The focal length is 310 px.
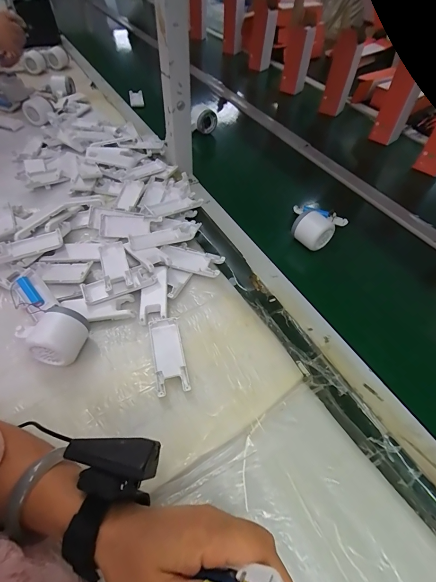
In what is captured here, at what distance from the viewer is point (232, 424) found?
1.150 feet

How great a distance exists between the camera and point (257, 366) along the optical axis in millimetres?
390

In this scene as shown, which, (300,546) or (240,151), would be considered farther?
(240,151)

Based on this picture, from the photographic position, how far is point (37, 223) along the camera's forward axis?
50.1cm

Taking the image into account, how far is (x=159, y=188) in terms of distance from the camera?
0.628 meters

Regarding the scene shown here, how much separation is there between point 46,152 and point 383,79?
1011mm

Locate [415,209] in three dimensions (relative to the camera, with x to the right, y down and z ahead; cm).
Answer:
(54.1, -22.3, 84.0)

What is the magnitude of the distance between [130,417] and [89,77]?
1.144 metres

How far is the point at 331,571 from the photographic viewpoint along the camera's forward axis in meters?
0.276

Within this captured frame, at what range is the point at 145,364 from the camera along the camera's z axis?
389 mm

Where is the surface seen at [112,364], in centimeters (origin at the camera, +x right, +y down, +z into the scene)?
(-13.3, 9.2, 38.7)

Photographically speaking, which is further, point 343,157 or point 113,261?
point 343,157

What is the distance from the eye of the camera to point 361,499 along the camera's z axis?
0.311 meters

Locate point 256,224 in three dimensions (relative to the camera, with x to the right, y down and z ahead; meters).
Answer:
(0.149, -0.255, 1.189)

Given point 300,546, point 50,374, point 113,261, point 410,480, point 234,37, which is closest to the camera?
point 300,546

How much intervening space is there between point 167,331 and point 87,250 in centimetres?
20.7

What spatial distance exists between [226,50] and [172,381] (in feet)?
4.925

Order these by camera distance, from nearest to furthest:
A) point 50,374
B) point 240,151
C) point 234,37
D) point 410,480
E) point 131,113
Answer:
1. point 410,480
2. point 50,374
3. point 131,113
4. point 240,151
5. point 234,37

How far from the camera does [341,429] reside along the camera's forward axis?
35.5 centimetres

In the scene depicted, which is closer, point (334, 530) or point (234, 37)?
point (334, 530)

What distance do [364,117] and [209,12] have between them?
1.767 metres

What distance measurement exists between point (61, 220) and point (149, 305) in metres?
0.232

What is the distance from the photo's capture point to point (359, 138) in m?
1.066
